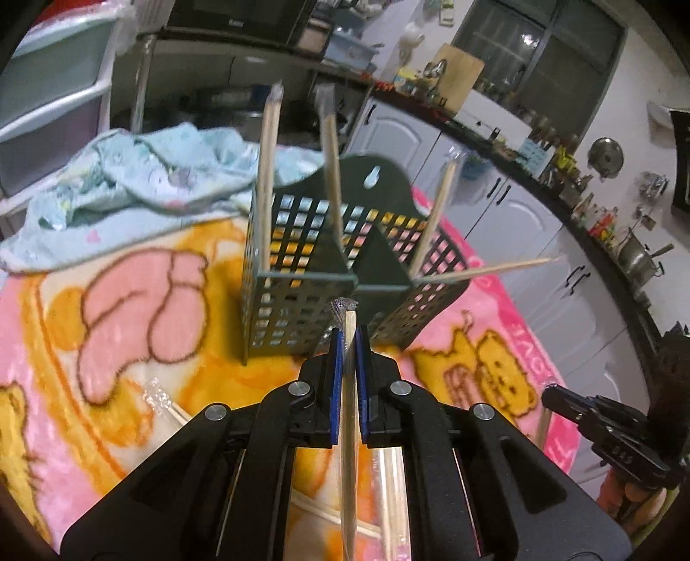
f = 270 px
pixel (521, 104) distance from viewpoint: 125.2 cm
closer to camera (the light blue cloth seen at (142, 172) vs the dark green perforated utensil caddy seen at (301, 276)): The dark green perforated utensil caddy
measured depth of pixel (454, 202): 130.2 cm
farther from camera (pixel (293, 58) vs pixel (484, 389)): Pixel (293, 58)
camera-to-pixel (273, 110) distance: 15.1 cm
pixel (305, 135) depth estimate: 109.7 cm
depth reading for pixel (387, 276): 21.3 cm
